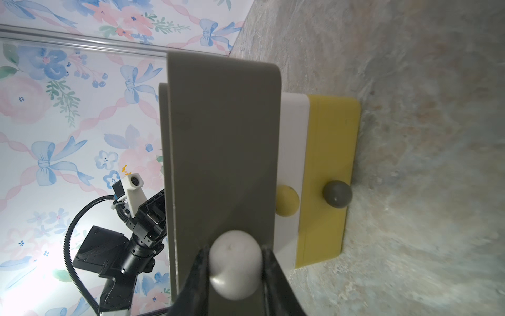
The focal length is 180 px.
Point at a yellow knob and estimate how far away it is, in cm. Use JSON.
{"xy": [286, 200], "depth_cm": 16.7}
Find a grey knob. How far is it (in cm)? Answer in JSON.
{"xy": [337, 194], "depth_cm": 18.9}
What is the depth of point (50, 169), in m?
0.622
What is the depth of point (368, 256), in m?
0.206
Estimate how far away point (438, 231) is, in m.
0.148
